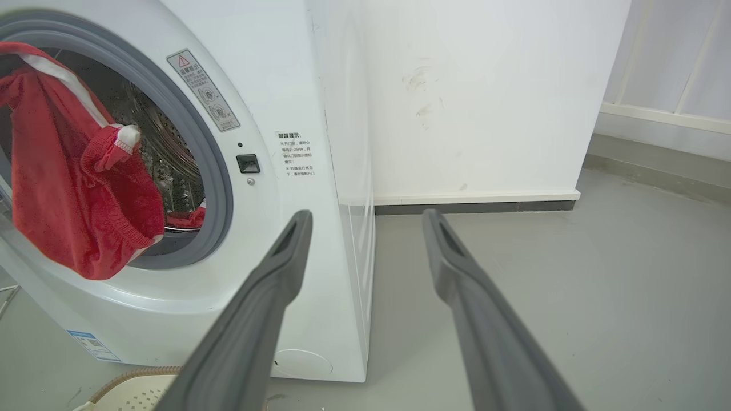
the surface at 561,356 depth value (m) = 0.559
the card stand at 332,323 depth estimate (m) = can't see any card stand
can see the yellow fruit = false
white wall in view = true
